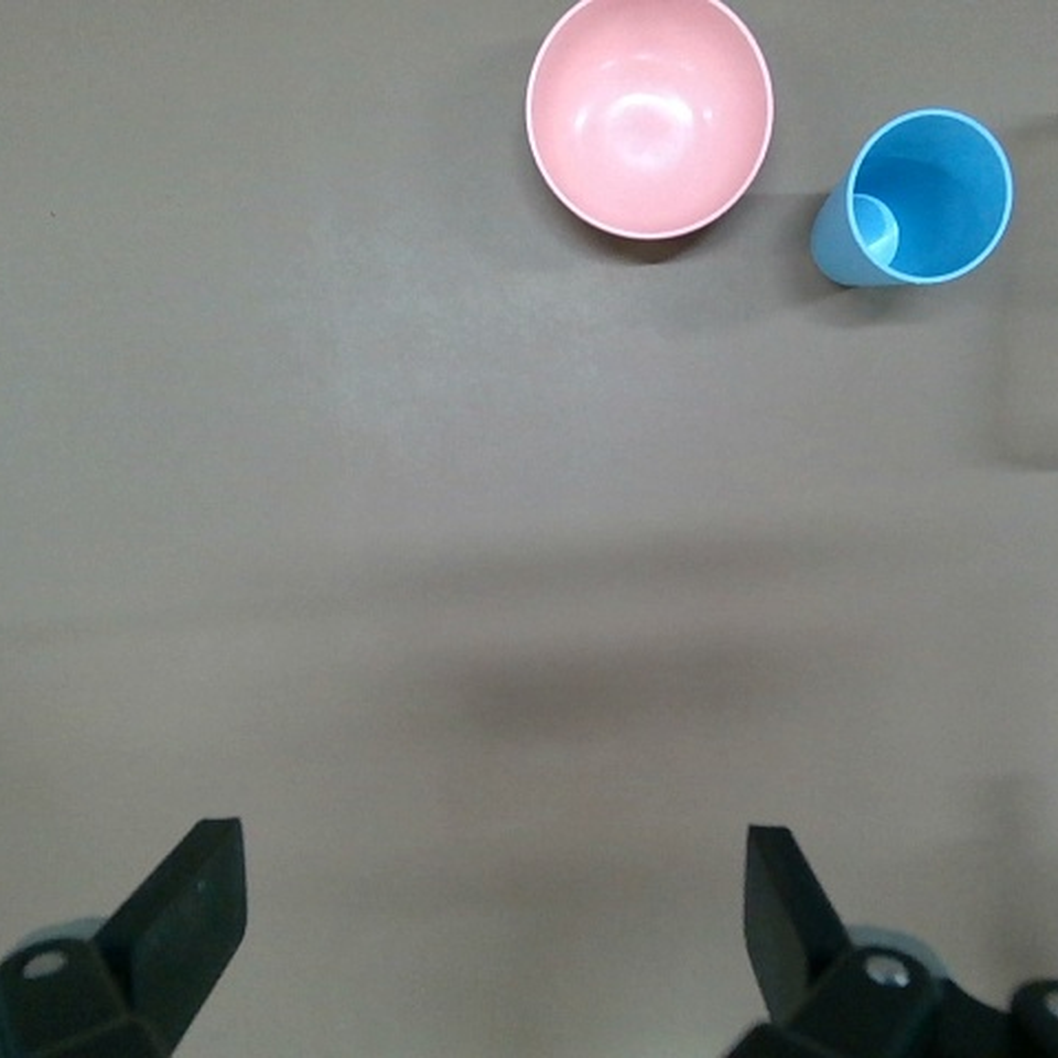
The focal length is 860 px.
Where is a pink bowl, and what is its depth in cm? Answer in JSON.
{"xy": [649, 109], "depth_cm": 50.5}
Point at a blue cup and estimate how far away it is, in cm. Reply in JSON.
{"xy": [918, 210], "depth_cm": 49.8}
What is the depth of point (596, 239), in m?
0.528
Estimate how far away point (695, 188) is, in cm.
50.3
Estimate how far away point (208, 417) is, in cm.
53.8
